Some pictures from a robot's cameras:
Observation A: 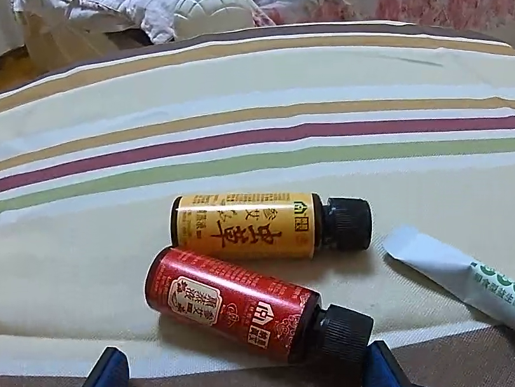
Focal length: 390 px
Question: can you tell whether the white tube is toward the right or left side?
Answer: right

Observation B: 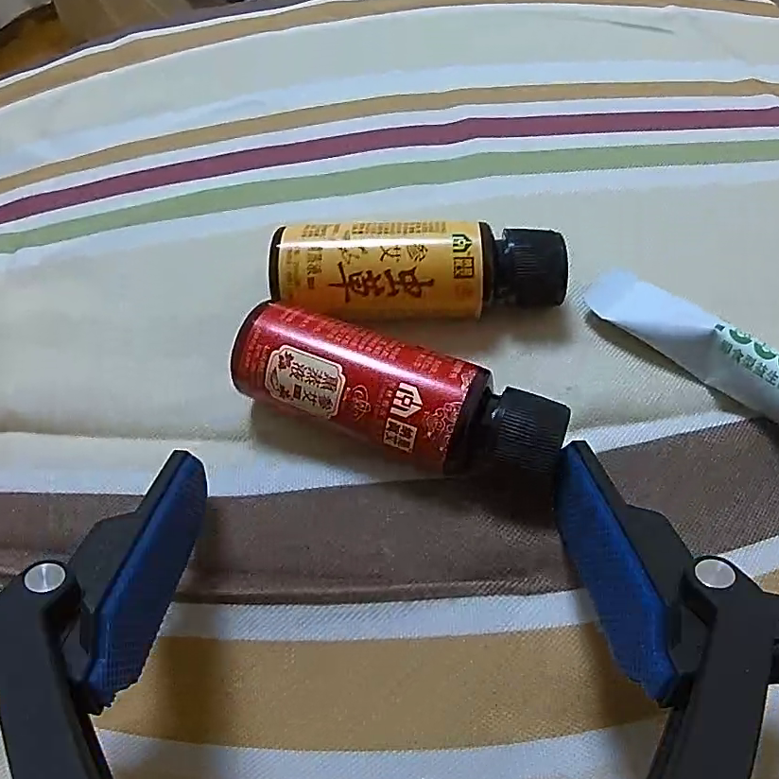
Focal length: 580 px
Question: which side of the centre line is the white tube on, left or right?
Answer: right

